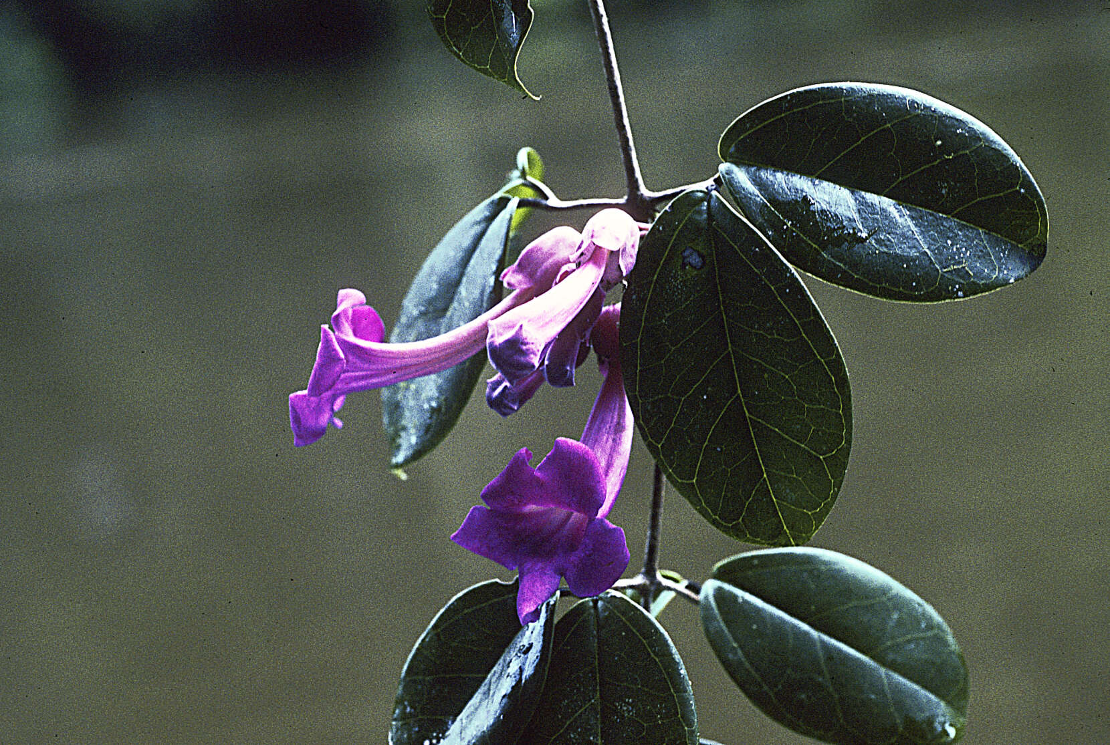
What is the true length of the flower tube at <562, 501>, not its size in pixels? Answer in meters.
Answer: Somewhere around 0.058 meters.
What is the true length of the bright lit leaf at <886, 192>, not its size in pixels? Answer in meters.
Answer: Somewhere around 0.062 meters.
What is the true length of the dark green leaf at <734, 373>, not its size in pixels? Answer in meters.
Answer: Somewhere around 0.068 meters.
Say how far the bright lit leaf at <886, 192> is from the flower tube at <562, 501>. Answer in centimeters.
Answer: 8.2 centimeters or so.
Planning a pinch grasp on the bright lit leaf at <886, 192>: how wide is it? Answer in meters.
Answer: The bright lit leaf at <886, 192>: about 0.038 meters.
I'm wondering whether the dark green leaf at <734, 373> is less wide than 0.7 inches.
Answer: No.
